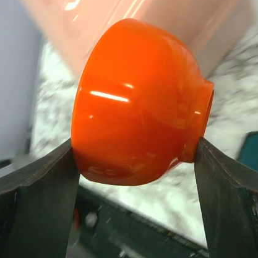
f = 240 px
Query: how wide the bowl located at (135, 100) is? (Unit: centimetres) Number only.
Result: 7.0
